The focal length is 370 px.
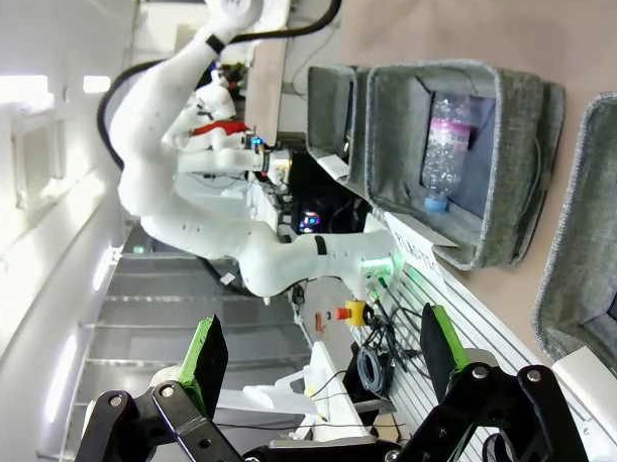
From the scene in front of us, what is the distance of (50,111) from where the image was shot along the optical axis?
2.40m

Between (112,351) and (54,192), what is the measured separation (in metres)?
1.65

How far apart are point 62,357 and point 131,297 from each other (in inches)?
51.78

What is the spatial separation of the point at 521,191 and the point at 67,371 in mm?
3544

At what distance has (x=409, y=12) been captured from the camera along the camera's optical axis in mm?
602

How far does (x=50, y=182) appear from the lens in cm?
253.9

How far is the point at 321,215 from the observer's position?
259.7 cm

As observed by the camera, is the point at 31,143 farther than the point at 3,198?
Yes

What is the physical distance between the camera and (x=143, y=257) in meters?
4.59

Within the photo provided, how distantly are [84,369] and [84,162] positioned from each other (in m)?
2.08

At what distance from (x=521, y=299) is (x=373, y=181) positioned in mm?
303

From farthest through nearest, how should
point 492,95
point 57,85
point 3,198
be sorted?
1. point 57,85
2. point 3,198
3. point 492,95

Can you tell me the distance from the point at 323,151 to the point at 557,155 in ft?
1.99

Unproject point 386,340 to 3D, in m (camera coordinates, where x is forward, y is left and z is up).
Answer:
(0.906, -0.199, -0.280)

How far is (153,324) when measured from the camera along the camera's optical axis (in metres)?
3.66

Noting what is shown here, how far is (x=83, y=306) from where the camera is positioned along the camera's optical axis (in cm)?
336.2

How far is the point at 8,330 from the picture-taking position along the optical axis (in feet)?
5.91

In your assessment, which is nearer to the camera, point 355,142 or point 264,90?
point 355,142

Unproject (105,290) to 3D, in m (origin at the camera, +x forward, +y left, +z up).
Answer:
(3.847, 2.377, -0.685)

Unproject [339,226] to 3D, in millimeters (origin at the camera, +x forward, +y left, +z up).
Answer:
(2685, -227, 33)

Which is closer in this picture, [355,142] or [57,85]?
[355,142]

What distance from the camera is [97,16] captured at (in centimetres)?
301.9

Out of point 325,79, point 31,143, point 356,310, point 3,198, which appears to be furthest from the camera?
point 31,143
